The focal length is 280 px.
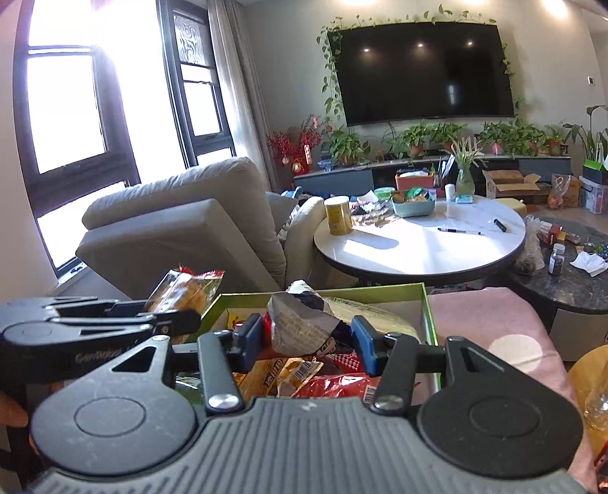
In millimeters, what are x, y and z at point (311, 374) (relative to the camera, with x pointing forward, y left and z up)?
(247, -4, -114)

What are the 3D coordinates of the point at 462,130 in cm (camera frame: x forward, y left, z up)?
(200.8, -134.6, 105.3)

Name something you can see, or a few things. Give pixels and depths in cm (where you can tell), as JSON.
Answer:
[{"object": "pastry packet", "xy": [182, 285], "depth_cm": 20.9}, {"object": "round white table", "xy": [418, 247], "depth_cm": 75.9}, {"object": "green snack box", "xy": [424, 305]}]

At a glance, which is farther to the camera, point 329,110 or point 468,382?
point 329,110

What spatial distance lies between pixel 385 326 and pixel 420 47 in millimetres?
2541

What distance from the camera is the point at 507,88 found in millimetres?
1725

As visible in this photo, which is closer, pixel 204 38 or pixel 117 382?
pixel 117 382

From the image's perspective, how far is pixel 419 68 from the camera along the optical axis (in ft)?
6.20

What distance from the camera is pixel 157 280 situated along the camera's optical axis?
681 mm

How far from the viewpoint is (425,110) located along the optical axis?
2.06m

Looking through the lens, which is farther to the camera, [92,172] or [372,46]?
[372,46]

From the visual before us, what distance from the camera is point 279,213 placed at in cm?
84.9

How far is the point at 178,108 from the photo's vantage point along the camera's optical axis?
5.394 ft

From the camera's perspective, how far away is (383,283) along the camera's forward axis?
27.44 inches

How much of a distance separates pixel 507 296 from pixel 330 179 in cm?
211.3

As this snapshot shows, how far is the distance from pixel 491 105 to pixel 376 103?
1.08 meters

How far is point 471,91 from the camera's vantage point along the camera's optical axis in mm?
1851

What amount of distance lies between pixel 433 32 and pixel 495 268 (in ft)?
7.54
